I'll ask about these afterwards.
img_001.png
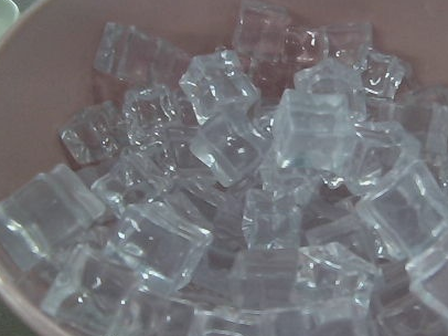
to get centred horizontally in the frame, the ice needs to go right.
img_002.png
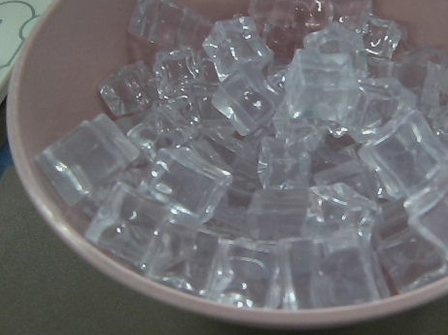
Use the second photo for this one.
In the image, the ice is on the left.
